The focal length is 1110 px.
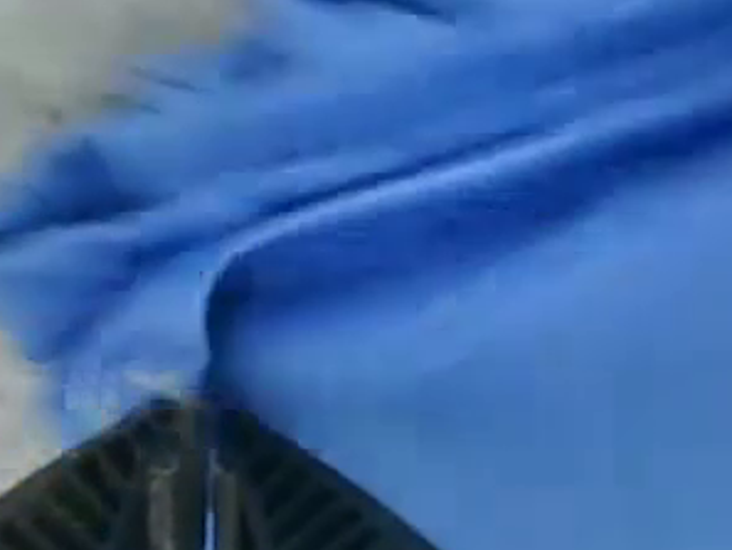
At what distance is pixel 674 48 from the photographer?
120 mm

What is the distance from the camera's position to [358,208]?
0.411 feet

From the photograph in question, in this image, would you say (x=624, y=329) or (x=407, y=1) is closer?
(x=407, y=1)

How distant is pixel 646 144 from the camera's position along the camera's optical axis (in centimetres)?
12.4

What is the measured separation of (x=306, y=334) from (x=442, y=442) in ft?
0.08

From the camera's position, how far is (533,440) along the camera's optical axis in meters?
0.14

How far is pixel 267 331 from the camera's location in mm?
133

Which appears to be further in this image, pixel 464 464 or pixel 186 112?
pixel 464 464

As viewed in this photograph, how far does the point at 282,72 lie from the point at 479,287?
3.5cm

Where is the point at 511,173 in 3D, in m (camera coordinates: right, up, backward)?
(0.016, 0.011, -0.125)

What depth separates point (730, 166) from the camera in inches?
4.98

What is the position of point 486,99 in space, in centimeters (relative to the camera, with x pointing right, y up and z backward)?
(1.3, 1.9, -12.1)

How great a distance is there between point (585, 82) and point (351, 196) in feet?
0.09

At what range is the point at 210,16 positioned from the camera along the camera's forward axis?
0.12 meters

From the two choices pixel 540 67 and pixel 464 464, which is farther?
pixel 464 464

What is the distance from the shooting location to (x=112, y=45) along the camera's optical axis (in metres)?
0.12

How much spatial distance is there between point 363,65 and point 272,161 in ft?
0.05

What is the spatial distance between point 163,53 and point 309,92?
0.67 inches

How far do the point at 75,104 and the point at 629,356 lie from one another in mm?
73

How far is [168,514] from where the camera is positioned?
0.386 feet

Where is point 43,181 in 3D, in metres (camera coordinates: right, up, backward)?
(-0.038, 0.011, -0.128)
